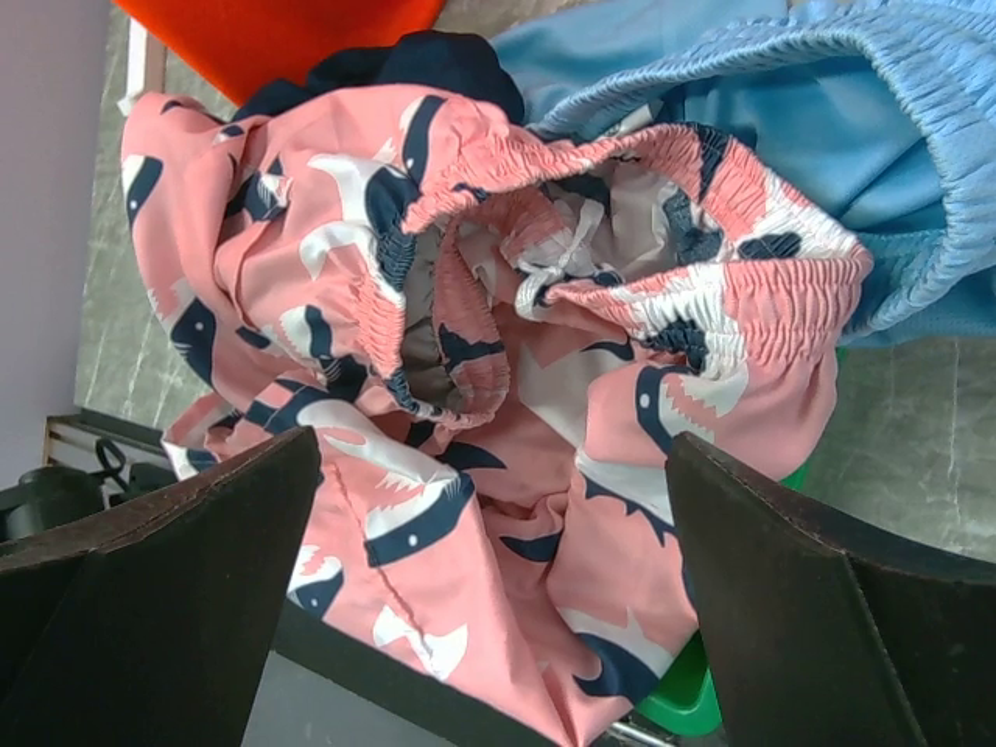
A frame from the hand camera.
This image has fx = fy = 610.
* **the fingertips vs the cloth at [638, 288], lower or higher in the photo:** Lower.
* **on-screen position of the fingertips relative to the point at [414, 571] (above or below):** Above.
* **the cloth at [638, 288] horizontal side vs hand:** Right.
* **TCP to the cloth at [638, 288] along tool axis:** 5.9 cm.
